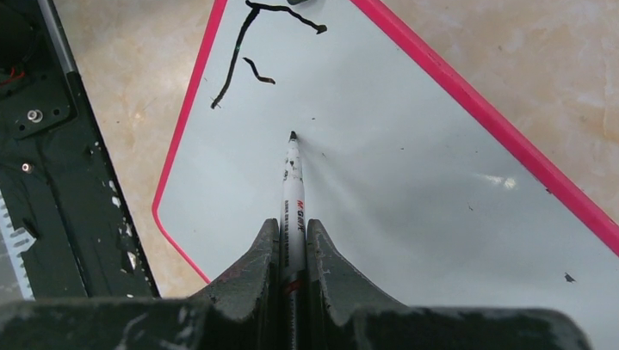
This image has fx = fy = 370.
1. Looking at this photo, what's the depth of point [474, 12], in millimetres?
approx. 357 millimetres
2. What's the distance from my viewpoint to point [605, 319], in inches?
approx. 5.6 inches
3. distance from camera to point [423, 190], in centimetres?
approx. 15.8 centimetres
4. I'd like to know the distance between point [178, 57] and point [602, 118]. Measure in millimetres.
approx. 412 millimetres
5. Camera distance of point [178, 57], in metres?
approx. 0.379 metres
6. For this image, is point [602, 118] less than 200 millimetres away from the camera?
no
